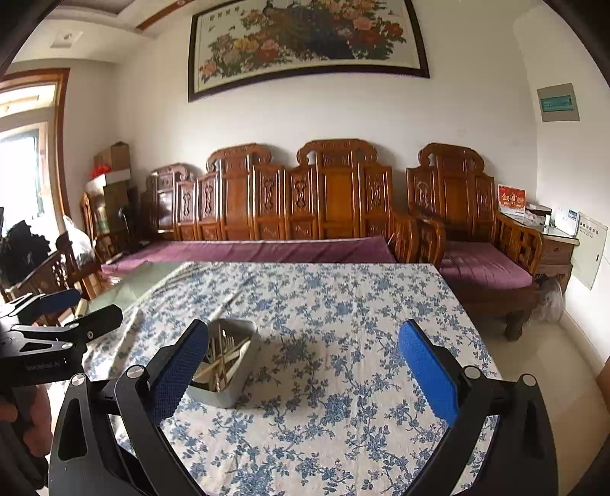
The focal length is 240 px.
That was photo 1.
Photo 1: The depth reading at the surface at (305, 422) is three hundred twenty-six millimetres.
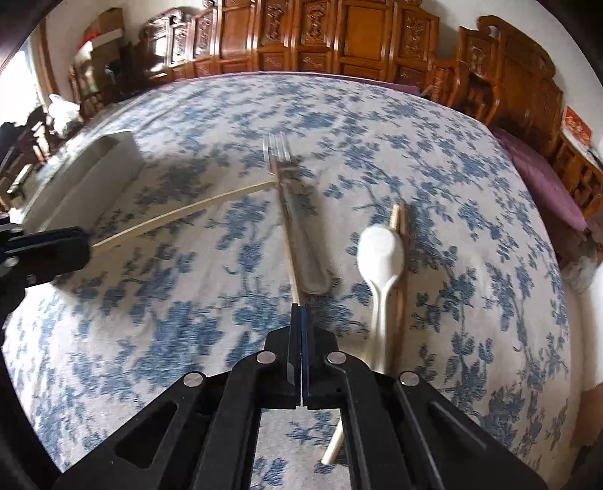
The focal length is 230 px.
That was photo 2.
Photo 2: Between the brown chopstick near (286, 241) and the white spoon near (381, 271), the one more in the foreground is the white spoon.
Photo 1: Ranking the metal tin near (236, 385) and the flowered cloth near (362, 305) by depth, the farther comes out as the flowered cloth.
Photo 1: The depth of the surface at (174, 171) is one thousand six hundred thirty-five millimetres.
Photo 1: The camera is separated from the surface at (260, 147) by one thousand four hundred seventy millimetres.
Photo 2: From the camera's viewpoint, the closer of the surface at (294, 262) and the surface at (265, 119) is the surface at (294, 262).
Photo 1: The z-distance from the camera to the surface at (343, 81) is one thousand two hundred thirty-two millimetres.
